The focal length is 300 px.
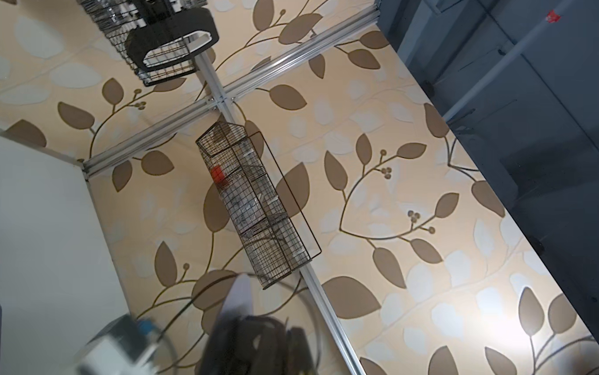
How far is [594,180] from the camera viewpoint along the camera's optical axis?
267.1cm

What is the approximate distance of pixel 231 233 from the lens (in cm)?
80.1

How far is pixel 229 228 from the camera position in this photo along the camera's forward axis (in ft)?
2.64

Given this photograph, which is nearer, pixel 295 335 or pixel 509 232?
pixel 295 335

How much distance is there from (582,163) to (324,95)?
300.1 centimetres

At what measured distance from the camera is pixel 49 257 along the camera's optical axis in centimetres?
52.4

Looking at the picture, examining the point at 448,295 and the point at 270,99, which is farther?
the point at 270,99

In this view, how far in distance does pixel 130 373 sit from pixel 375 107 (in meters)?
0.81

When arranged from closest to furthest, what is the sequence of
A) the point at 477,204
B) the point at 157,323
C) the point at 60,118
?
the point at 60,118
the point at 157,323
the point at 477,204

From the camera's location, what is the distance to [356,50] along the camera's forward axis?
0.91m

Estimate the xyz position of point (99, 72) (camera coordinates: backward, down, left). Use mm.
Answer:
(-586, -225, 416)

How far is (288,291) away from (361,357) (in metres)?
0.22

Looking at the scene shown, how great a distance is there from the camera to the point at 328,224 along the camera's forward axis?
796 mm

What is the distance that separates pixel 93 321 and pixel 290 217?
46.7 centimetres

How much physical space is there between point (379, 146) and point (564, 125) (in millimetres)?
2843

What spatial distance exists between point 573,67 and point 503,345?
107.67 inches

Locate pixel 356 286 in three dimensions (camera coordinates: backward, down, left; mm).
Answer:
(-766, 231, -142)

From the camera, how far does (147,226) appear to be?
2.637 feet

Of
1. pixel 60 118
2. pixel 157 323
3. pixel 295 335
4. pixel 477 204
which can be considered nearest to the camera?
pixel 295 335

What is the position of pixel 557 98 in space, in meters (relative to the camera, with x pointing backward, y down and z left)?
(-2.658, -0.727, -2.225)

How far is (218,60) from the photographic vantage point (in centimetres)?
74.6

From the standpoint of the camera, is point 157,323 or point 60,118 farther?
point 157,323

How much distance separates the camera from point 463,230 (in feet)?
2.60
